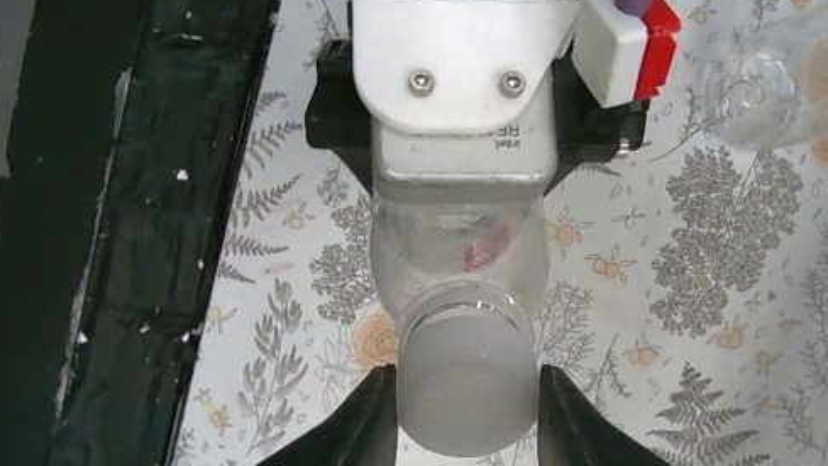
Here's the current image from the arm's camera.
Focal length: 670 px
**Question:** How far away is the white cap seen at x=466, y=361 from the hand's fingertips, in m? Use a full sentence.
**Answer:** The separation between the fingertips and the white cap seen at x=466, y=361 measures 0.009 m.

